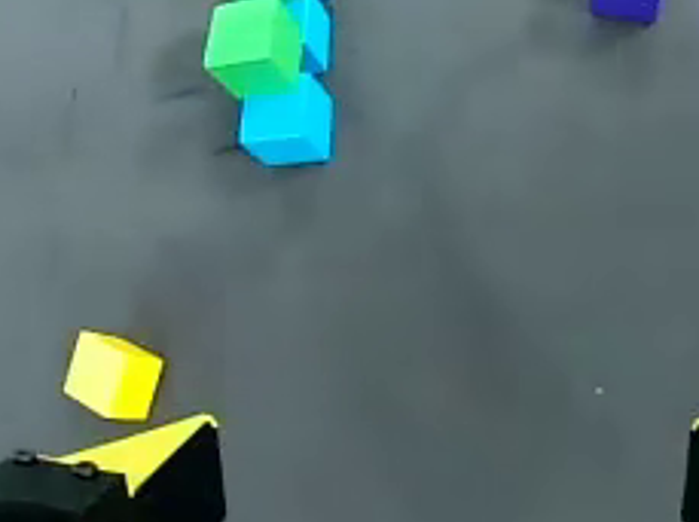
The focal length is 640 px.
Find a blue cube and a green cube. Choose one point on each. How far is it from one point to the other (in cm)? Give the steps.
Blue cube: at (282, 126), depth ≈ 25.7 cm
Green cube: at (254, 35), depth ≈ 23.7 cm
Difference across the image ≈ 3.5 cm
Depth difference = 25.7 - 23.7 = 2.0 cm
Distance = sqrt(difference across the image^2 + depth difference^2) = sqrt(3.5^2 + 2.0^2) = 4.0 cm
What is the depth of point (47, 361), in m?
0.280
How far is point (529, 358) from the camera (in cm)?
24.2
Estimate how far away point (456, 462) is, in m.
0.235
